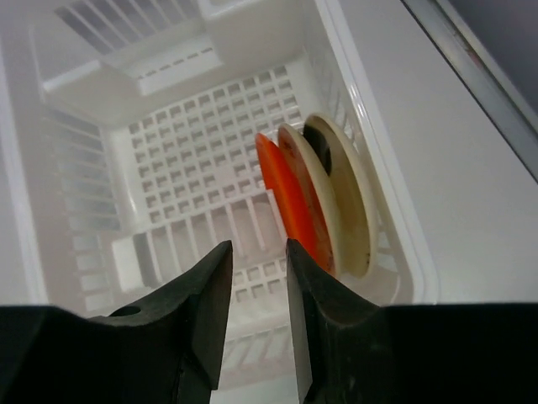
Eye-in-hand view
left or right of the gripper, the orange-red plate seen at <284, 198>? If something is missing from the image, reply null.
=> right
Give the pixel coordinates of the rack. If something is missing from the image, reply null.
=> <403, 227>
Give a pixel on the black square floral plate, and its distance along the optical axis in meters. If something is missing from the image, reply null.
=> null
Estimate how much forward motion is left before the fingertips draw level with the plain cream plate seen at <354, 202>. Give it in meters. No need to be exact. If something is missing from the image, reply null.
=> around 0.07 metres
